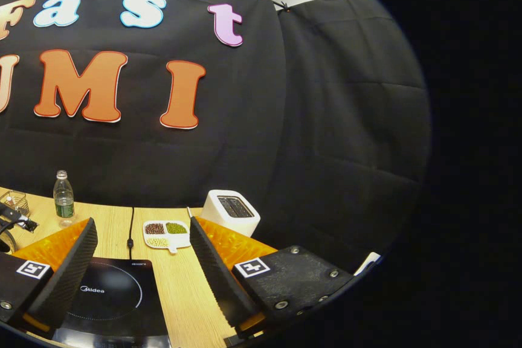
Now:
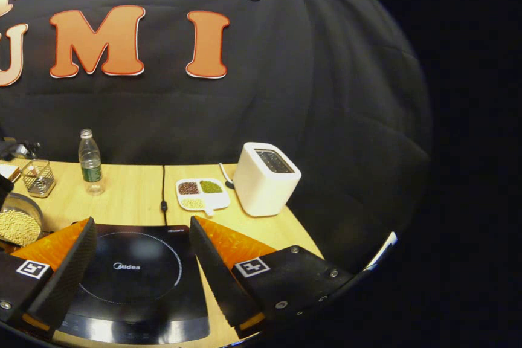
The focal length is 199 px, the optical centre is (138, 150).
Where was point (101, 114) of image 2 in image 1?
[78, 156]
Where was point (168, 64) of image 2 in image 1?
[144, 113]
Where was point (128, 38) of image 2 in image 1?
[109, 85]
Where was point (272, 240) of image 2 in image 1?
hidden
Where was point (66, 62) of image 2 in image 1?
[50, 102]
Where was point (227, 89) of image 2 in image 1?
[198, 138]
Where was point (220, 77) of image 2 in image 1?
[191, 127]
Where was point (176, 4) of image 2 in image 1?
[157, 52]
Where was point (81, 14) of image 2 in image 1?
[69, 55]
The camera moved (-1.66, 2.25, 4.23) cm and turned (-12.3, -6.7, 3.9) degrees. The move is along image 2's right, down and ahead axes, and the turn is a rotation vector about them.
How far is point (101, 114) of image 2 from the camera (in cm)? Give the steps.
Same point in image 1: (78, 156)
Lens distortion: too large to triangulate
Estimated depth ≈ 68.4 cm
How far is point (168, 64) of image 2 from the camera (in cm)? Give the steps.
Same point in image 1: (144, 113)
Lens distortion: too large to triangulate
Estimated depth ≈ 57.8 cm
